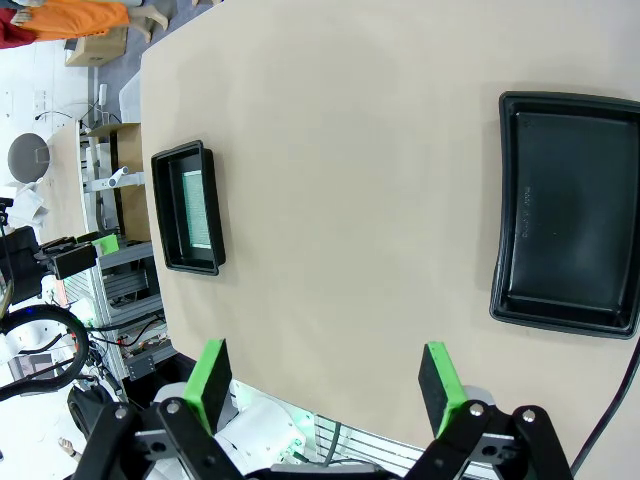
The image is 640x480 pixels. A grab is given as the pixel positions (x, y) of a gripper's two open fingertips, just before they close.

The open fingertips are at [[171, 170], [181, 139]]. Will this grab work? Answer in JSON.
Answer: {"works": false, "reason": "off_balance"}

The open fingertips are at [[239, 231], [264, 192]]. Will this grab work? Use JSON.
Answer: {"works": false, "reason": "misses"}

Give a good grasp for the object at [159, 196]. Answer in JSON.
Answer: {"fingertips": [[174, 137], [178, 172]]}

